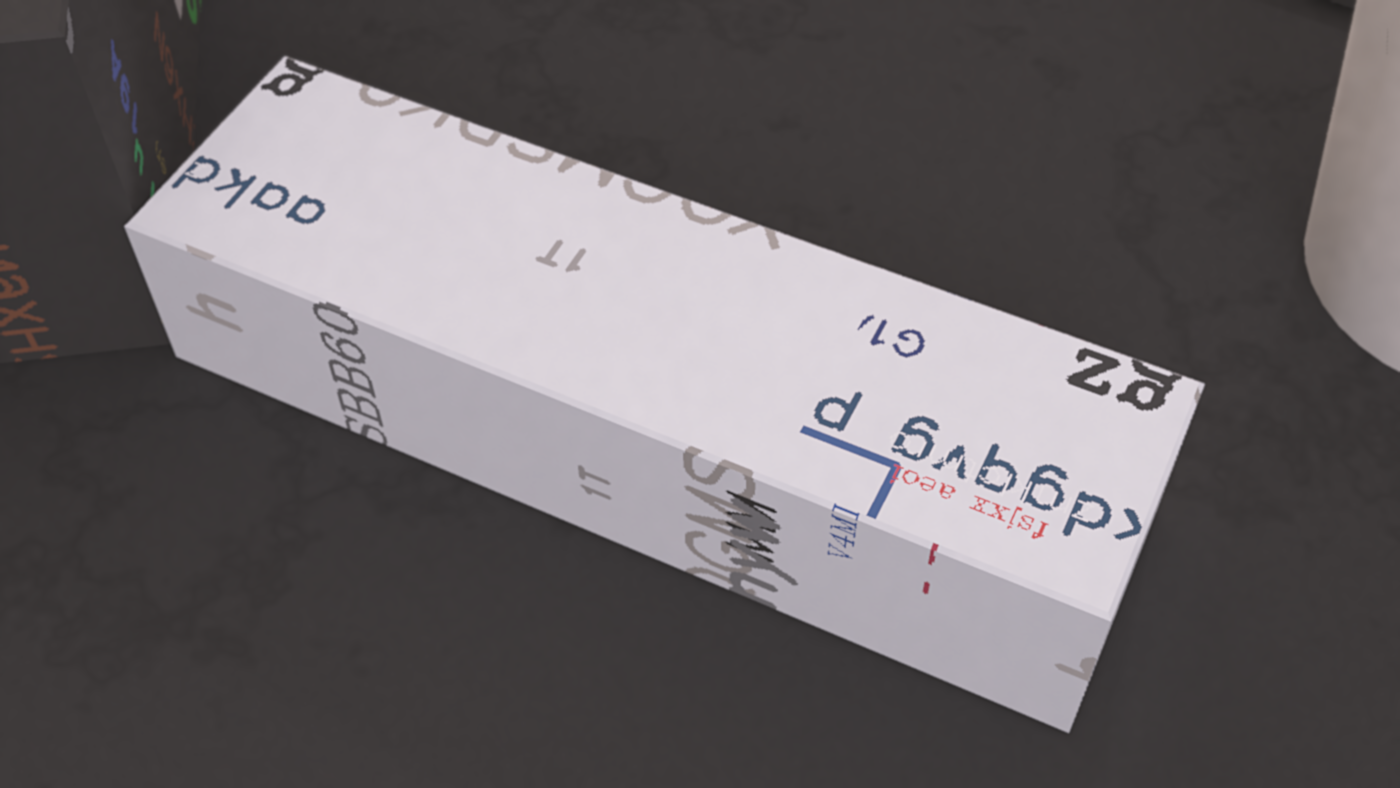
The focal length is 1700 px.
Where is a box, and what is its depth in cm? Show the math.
Position in the image: (674, 379)
Opposite edges: (171, 177), (1136, 558)
Apparent size = sqrt((1136 - 171)^2 + (558 - 177)^2) = 1037 px
Actual size: about 17.5 cm
Depth = focal length * actual size / apparent size = 1700 * 17.5 / 1037 = 28.7 cm
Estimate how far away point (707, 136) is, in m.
0.36
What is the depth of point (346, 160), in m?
0.30
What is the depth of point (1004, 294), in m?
0.33
